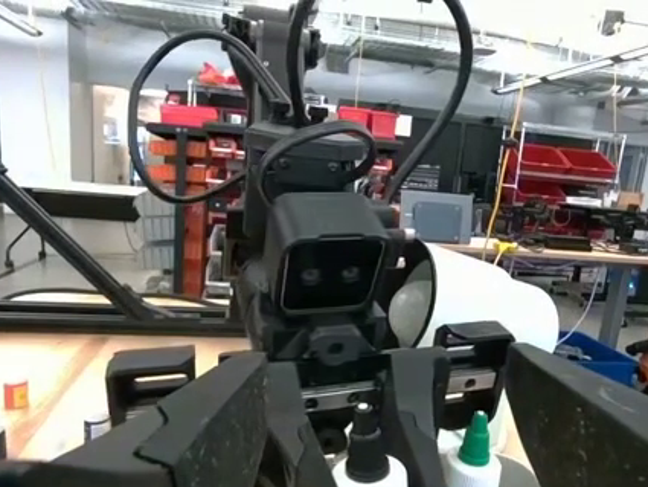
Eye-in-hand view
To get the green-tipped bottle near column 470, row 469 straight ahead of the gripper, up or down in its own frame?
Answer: down
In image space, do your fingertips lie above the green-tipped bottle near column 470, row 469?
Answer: yes
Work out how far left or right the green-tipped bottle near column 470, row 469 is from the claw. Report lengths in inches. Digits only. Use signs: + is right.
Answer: 1.9
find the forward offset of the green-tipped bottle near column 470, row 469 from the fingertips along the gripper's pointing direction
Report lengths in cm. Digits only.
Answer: 8.9
